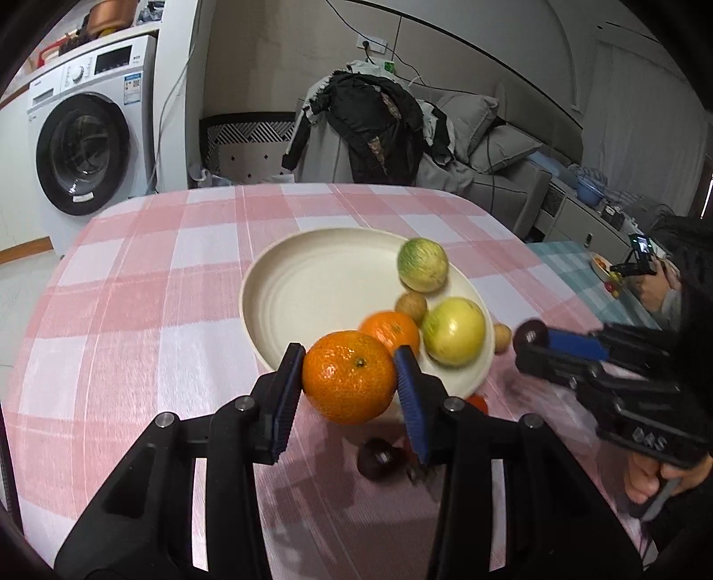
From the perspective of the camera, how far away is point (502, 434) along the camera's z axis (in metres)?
0.07

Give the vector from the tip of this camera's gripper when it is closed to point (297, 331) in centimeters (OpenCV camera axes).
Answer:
(-3.7, 0.3, 6.5)

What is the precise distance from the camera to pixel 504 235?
416 millimetres

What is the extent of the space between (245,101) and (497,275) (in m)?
1.46

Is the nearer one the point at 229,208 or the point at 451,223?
the point at 229,208

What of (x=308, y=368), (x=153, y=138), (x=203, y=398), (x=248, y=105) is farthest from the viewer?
(x=248, y=105)

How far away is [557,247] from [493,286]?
0.66 m

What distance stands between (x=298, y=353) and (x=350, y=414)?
0.03 m

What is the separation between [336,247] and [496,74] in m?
2.21

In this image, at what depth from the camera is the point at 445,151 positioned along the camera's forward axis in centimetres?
95.0

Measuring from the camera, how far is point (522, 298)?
0.933ft

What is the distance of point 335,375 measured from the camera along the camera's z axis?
0.10 m

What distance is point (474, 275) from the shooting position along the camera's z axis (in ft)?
0.99

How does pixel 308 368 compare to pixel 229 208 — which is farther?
pixel 229 208

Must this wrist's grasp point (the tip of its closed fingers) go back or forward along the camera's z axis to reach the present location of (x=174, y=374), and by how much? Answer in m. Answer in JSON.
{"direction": "forward", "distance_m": 0.019}

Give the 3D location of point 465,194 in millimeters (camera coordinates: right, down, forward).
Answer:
(510, -375, 1087)

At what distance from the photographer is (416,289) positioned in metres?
0.24

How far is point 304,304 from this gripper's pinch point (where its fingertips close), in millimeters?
95

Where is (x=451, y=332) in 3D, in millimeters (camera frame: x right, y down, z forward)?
(66, 34, 166)

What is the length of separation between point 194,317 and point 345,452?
148 millimetres

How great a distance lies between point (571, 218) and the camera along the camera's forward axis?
963 mm

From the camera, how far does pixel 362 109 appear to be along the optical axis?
731 mm

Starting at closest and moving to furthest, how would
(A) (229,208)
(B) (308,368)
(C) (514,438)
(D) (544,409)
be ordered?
(C) (514,438) → (B) (308,368) → (D) (544,409) → (A) (229,208)

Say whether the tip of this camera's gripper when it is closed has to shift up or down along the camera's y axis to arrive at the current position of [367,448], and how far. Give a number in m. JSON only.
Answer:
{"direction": "down", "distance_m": 0.053}

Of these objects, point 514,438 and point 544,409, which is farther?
point 544,409

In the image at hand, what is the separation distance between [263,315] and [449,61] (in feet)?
6.44

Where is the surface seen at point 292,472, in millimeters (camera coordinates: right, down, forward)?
(-31, 106, 122)
